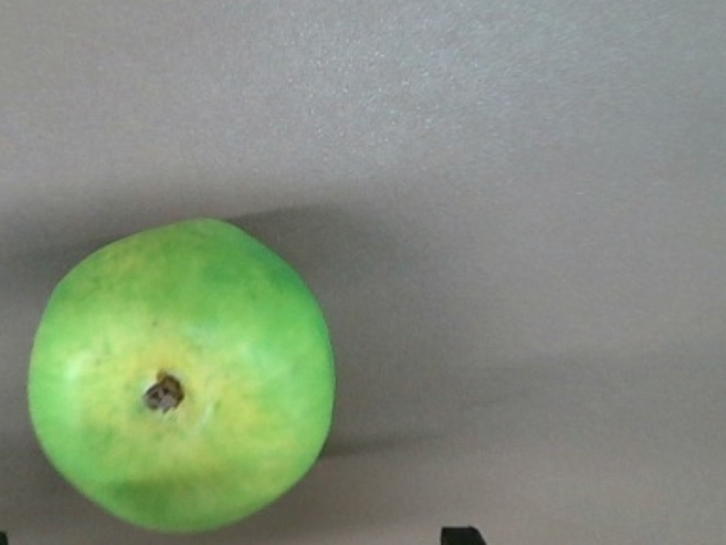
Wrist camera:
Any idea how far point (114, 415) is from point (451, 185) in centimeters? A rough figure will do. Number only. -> 12
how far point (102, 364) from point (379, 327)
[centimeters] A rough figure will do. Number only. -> 9
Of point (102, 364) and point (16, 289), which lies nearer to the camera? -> point (102, 364)
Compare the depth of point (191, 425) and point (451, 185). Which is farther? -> point (451, 185)
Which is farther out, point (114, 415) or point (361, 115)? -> point (361, 115)
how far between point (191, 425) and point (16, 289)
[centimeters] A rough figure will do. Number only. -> 9
